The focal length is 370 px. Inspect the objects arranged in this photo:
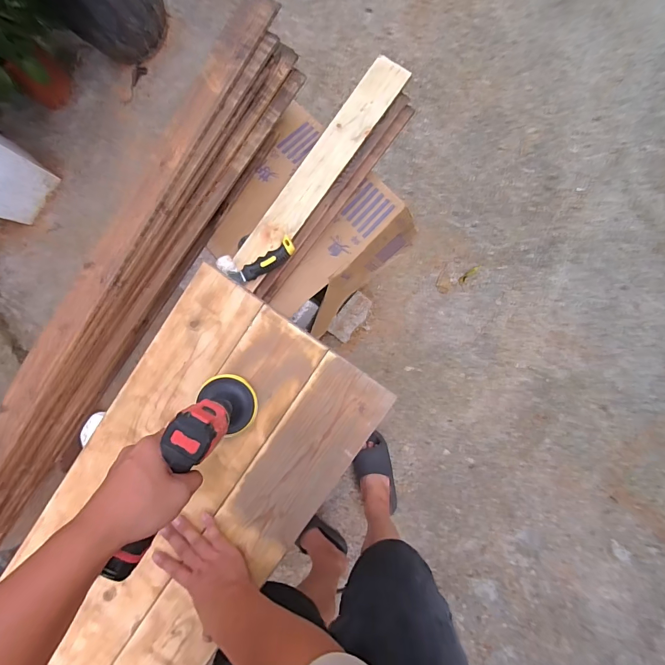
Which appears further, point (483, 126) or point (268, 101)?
point (483, 126)

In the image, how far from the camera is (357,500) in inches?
48.41

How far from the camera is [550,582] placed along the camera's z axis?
3.633 ft

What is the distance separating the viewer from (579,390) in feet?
3.764

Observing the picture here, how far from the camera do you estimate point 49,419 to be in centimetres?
74.0

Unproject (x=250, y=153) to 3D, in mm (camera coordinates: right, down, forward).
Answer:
(-164, -360, 737)

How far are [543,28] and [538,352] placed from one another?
1139 mm

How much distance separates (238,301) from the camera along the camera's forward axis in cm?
57.7

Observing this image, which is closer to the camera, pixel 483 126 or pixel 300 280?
pixel 300 280

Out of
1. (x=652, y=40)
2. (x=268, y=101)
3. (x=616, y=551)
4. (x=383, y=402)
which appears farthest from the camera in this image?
(x=652, y=40)

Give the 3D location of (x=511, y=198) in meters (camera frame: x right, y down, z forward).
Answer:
(0.612, -0.459, 1.255)

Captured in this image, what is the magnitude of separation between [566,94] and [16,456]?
1.812m

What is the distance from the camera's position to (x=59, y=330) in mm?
702

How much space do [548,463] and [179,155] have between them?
1.271m

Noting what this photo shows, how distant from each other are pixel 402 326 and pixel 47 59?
1.772 meters

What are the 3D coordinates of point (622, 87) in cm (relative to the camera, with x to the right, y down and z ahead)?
(95.8, -81.1, 121.6)

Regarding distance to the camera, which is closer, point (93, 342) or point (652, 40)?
point (93, 342)

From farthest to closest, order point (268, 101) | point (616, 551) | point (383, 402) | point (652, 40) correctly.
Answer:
point (652, 40) → point (616, 551) → point (268, 101) → point (383, 402)

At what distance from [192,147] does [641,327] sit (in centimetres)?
130.6

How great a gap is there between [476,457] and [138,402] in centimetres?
100.5

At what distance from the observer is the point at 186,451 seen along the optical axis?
0.376 metres

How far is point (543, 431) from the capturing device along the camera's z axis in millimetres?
1207

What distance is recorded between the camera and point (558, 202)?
1.178 meters
